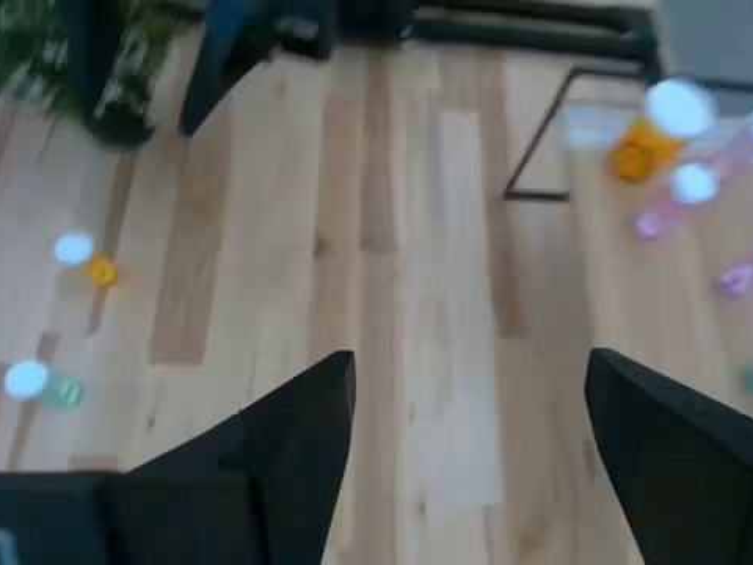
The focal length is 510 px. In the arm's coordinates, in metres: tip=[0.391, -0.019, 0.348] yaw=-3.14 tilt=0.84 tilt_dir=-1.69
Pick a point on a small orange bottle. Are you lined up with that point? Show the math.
Small orange bottle: at (76, 251)
Spot straight below the gripper: (381, 497)
Offset right in the image ≈ -0.252 m
Offset up in the image ≈ 0.168 m
Image right, in the arm's axes = (cos(yaw), sin(yaw)) = (cos(-3.14), sin(-3.14)) = (-1.000, -0.002)
Image up, in the arm's axes = (-sin(yaw), cos(yaw)) = (0.002, -1.000)
Move = offset right × image right + offset up × image up = -0.252 × (-1.000, -0.002) + 0.168 × (0.002, -1.000) = (0.252, -0.167) m
Goal = tip + move = (0.391, -0.019) + (0.252, -0.167) = (0.643, -0.186) m
Distance to move = √(0.252² + (-0.167)²) = 0.302 m
Lined up (within 0.02 m)? 0.302 ≥ 0.02, so no
